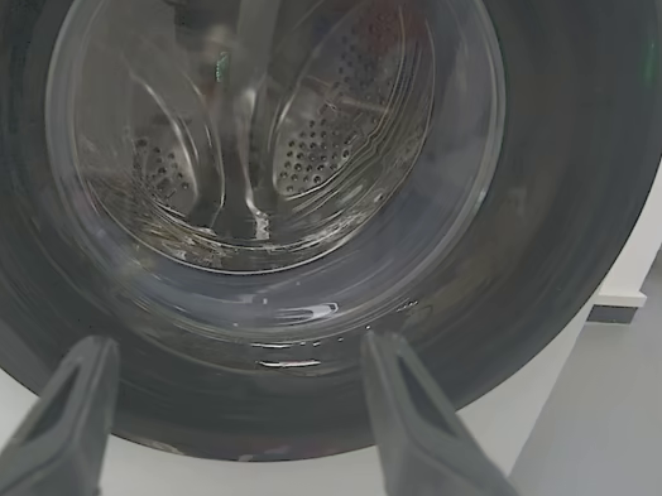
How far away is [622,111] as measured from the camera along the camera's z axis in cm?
40.7

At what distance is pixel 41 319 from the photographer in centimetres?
40.9

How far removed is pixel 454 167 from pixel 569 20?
120 mm

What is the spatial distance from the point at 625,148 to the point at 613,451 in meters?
0.722

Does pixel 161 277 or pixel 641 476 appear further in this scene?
pixel 641 476

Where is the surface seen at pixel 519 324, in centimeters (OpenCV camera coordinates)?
(13.7, 5.7, 46.5)

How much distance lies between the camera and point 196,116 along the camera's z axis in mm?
446

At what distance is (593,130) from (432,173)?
4.41 inches

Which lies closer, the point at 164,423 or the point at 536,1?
the point at 536,1

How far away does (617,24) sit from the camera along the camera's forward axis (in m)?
0.383

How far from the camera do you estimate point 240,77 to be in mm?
438

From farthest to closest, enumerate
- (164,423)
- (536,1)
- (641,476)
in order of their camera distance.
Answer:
(641,476)
(164,423)
(536,1)

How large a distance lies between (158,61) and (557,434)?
854 mm

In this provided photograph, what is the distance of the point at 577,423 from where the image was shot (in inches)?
40.38

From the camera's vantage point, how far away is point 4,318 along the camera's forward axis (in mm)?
398

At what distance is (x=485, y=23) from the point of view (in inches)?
15.75

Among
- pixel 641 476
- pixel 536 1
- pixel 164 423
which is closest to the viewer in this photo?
pixel 536 1

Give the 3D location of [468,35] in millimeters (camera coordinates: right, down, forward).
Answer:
(85, -133, 415)

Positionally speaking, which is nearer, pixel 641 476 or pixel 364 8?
pixel 364 8

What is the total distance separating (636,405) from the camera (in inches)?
43.67

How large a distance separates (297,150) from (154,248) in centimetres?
13.3

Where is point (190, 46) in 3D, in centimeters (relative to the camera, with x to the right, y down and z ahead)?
(-9.5, -13.4, 41.8)

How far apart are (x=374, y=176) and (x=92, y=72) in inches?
8.58
